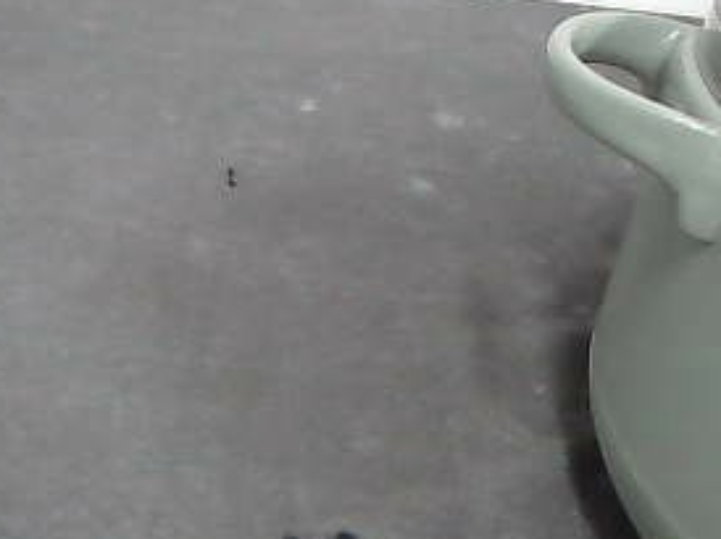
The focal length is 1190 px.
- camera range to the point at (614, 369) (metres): 0.305
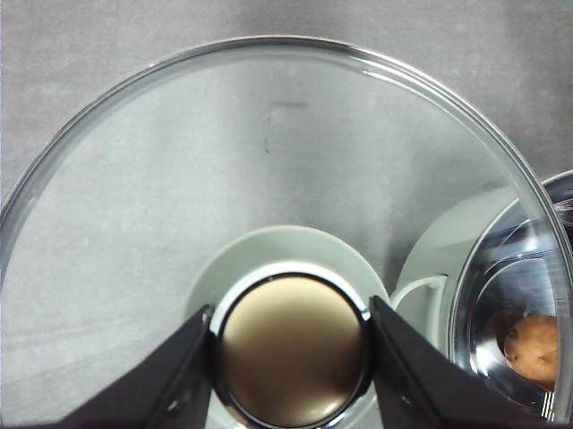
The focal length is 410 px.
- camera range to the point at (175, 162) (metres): 0.402
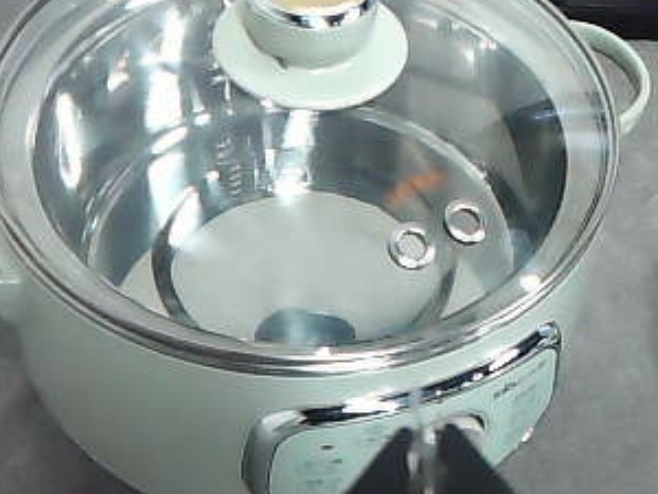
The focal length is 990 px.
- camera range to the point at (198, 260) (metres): 0.471
